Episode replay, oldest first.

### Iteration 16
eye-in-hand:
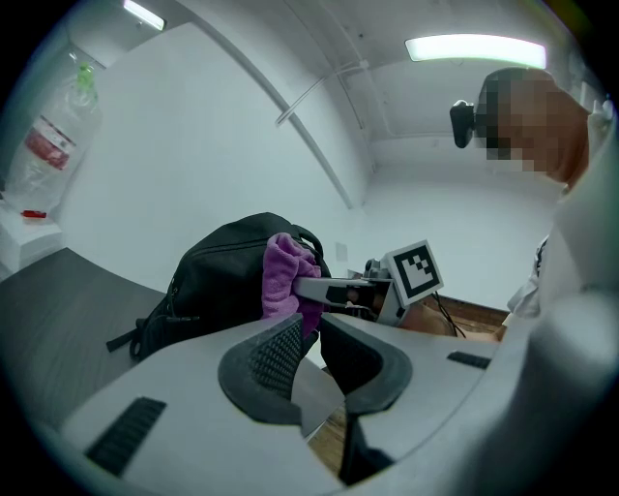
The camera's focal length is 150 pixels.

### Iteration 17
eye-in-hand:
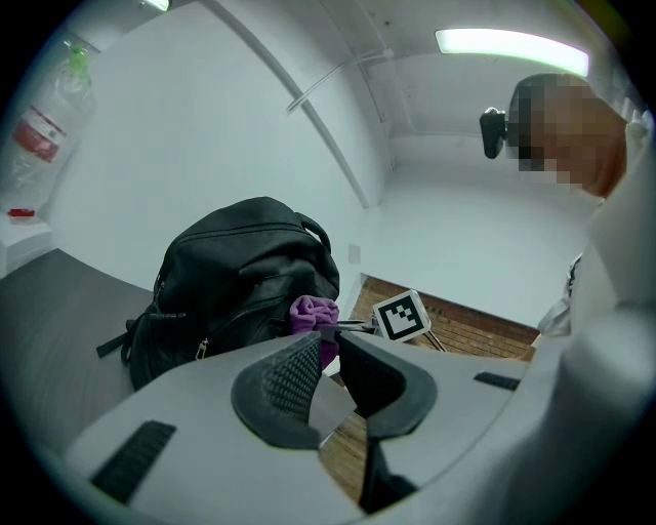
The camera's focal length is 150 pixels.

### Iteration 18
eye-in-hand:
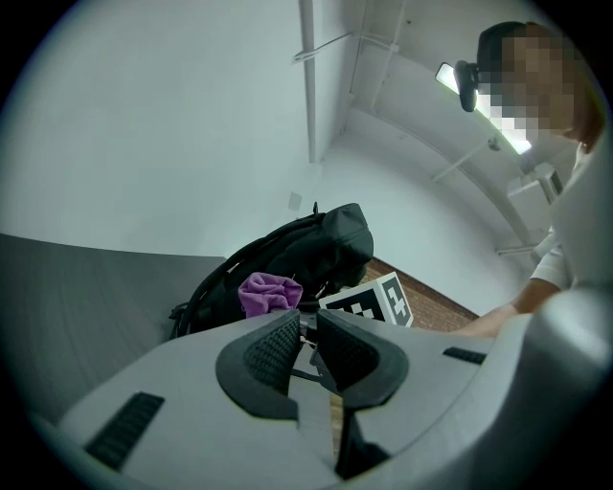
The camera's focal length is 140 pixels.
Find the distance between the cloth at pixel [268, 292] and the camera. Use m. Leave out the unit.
0.227

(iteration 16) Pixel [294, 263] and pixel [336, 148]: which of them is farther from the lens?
pixel [336, 148]

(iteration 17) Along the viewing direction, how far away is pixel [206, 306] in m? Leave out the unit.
0.165

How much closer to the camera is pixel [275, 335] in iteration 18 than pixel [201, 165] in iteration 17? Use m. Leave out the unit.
0.453

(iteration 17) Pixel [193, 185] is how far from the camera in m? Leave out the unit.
0.531

